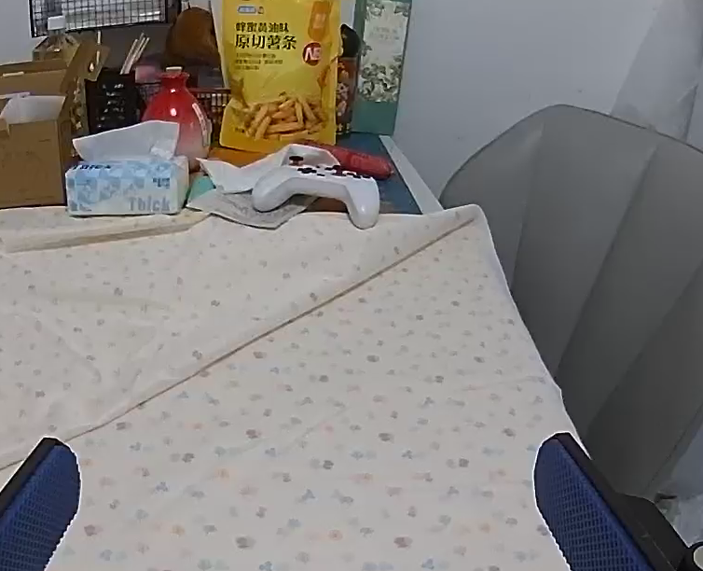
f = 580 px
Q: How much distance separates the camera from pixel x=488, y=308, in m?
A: 0.543 m.
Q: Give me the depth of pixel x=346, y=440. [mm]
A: 373 mm.
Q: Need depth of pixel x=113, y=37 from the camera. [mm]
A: 863 mm.
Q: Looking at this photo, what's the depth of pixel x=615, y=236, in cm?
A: 69.9 cm.
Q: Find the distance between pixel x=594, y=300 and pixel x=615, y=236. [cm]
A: 8.9 cm.
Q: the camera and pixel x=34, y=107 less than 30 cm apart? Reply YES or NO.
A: NO.
